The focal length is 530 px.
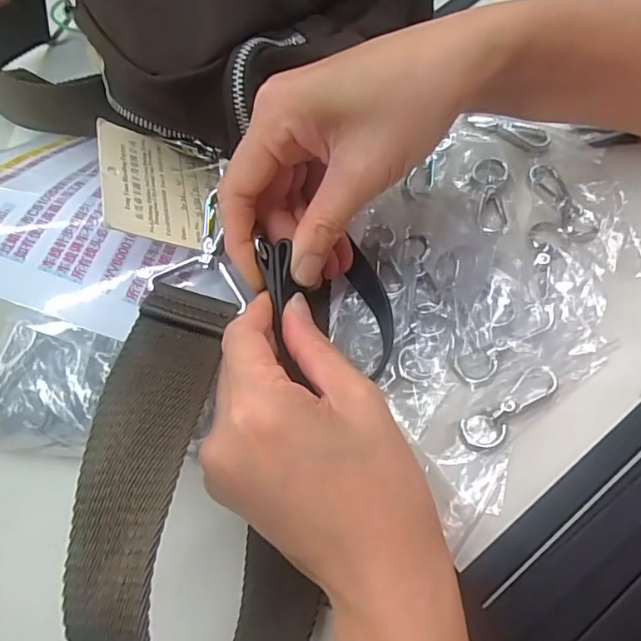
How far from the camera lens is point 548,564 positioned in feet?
0.776

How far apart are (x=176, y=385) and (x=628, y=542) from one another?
21.1cm

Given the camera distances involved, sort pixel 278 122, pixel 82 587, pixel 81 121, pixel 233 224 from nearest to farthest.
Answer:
1. pixel 82 587
2. pixel 278 122
3. pixel 233 224
4. pixel 81 121

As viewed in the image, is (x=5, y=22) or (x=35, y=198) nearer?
(x=35, y=198)

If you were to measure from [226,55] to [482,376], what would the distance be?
200 millimetres

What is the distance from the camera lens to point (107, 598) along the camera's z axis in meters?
0.166

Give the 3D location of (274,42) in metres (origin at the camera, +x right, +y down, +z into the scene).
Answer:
(-0.022, -0.131, 0.251)

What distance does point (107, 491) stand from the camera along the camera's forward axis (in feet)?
0.603

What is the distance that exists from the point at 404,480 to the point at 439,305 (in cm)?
12.0

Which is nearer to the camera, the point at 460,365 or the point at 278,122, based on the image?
the point at 278,122

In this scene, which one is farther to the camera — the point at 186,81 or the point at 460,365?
the point at 460,365

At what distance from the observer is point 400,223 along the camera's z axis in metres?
0.318

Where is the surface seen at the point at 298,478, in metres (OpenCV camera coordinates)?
(-0.008, 0.054, 0.183)

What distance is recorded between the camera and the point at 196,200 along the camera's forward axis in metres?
0.276

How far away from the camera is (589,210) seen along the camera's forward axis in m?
0.316

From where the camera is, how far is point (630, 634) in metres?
0.225

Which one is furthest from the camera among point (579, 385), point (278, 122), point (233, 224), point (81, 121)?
point (81, 121)

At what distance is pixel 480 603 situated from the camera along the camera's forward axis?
0.226 metres

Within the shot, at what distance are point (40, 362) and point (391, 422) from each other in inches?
6.72

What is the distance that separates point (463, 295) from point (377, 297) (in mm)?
46

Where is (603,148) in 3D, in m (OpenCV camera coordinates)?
(0.179, -0.108, 0.335)

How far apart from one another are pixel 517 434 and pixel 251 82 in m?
0.211

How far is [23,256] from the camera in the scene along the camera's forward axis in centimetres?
24.1
